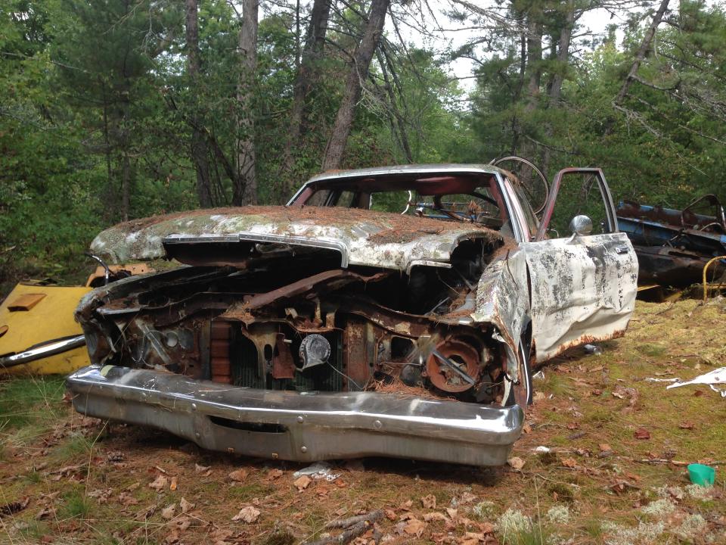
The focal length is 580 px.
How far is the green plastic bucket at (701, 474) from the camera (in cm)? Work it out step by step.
Opposite edges: (688, 474), (715, 474)
Real span ≈ 12.9 cm
Apparent span = 715 − 688 = 27 px
Distance from the camera = focal length × real span / apparent span = 580 × 12.9 / 27 = 277.1 cm
